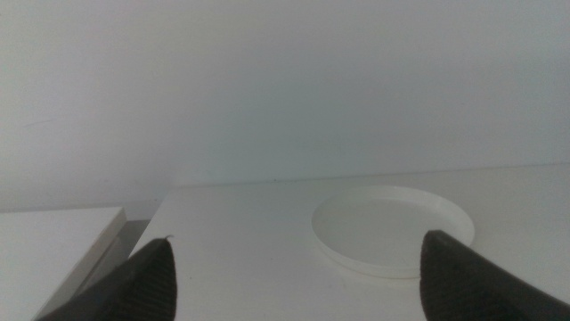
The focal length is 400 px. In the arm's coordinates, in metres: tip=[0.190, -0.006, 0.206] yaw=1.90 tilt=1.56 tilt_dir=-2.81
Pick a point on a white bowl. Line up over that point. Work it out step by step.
White bowl: pixel (393, 229)
Spot straight below the gripper: below the picture
Error right in the picture ≈ 0.117 m
Error up in the picture ≈ 0.318 m
Picture right, in the arm's axes = (cos(yaw), sin(yaw)) = (cos(1.90), sin(1.90)) = (-0.323, 0.946)
Picture up, in the arm's axes = (-sin(yaw), cos(yaw)) = (-0.946, -0.323)
Move = error right × picture right + error up × picture up = 0.117 × (-0.323, 0.946) + 0.318 × (-0.946, -0.323) = (-0.339, 0.008) m
Goal = tip + move = (0.190, -0.006) + (-0.339, 0.008) = (-0.149, 0.002) m
Length of the move = √((-0.339)² + 0.008²) = 0.339 m
Lined up before the move (within 0.02 m)? 0.339 ≥ 0.02, so no
